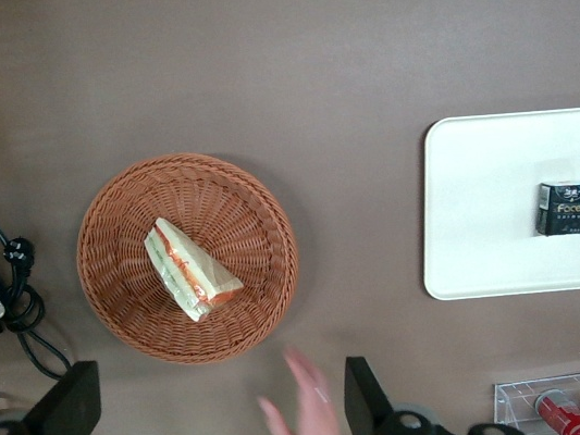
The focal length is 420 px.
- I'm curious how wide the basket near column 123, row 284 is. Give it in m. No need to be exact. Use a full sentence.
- Width-wise, the basket near column 123, row 284 comes in at 0.29 m.
